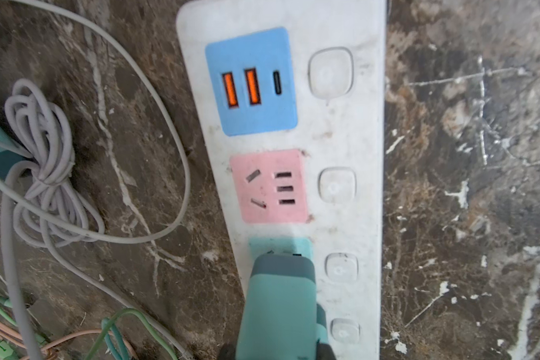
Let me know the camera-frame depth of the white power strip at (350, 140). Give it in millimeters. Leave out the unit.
108

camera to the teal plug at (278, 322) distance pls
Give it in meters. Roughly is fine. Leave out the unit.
0.09

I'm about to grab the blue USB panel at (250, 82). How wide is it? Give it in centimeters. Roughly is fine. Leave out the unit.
3

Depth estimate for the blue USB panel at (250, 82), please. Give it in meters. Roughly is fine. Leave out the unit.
0.11

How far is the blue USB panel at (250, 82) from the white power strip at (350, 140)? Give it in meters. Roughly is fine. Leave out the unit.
0.05

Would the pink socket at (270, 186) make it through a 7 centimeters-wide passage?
yes

